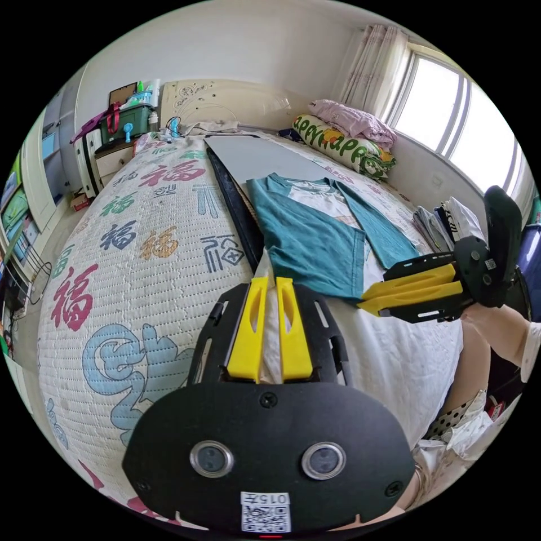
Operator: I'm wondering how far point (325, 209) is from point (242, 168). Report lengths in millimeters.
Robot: 349
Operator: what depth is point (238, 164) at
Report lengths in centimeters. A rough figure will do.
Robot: 52
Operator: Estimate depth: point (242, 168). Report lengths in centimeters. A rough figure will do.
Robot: 50
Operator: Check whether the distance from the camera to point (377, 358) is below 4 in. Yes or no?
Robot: no
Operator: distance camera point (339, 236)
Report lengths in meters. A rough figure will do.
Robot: 0.34
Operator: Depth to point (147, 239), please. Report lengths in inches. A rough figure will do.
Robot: 10
